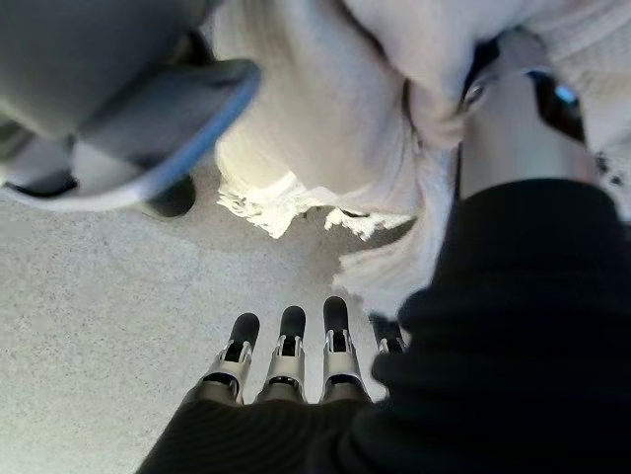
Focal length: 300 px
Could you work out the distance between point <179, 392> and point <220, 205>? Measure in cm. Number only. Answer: 22.7
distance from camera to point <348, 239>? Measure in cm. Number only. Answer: 39.2
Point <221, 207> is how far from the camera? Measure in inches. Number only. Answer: 13.7
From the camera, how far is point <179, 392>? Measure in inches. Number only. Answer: 14.3
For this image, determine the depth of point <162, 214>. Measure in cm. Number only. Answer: 32.6
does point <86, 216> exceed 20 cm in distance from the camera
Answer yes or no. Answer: yes
